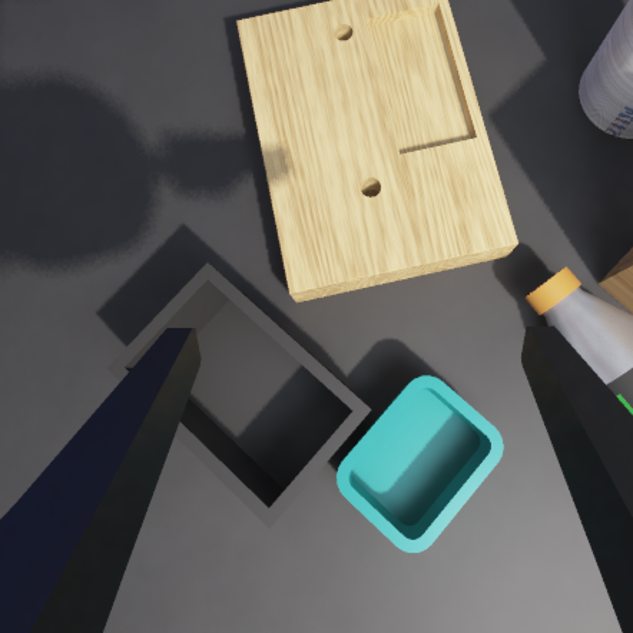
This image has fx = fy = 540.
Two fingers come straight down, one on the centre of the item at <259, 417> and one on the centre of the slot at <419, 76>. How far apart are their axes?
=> 22 centimetres
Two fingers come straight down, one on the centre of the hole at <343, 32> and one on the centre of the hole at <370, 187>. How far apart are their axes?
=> 11 centimetres
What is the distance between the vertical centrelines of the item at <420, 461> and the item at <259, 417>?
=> 10 centimetres
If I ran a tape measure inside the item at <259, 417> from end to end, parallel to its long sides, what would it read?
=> 11 centimetres
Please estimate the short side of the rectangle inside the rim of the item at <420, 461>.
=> 5 centimetres
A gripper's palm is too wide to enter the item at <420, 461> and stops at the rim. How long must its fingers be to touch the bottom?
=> 3 centimetres
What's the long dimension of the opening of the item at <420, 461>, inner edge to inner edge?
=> 7 centimetres
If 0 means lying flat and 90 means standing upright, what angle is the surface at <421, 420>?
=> 0°
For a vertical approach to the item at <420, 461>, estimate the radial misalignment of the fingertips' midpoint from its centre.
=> 5 centimetres
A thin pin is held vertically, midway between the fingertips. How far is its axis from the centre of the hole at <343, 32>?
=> 22 centimetres
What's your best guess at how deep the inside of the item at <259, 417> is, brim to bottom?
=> 5 centimetres
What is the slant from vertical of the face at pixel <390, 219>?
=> 90°
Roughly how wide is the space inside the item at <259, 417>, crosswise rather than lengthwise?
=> 6 centimetres
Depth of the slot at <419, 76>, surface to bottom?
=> 1 centimetre
